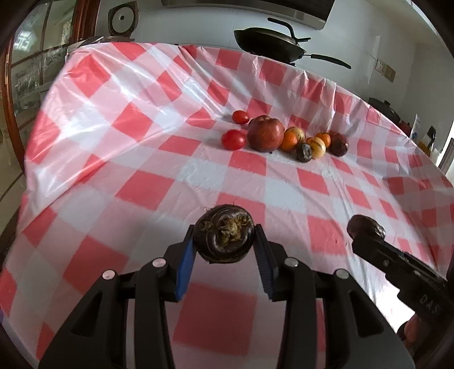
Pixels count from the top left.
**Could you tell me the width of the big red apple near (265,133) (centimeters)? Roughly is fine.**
Roughly 6 centimeters.

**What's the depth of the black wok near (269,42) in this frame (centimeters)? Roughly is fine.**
Estimated at 46 centimeters.

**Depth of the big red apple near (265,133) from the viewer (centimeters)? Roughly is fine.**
I'd say 27 centimeters.

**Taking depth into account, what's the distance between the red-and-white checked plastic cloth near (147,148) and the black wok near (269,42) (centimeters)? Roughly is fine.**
The distance is about 58 centimeters.

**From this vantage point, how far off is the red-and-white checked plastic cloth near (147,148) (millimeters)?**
Estimated at 250 millimeters.

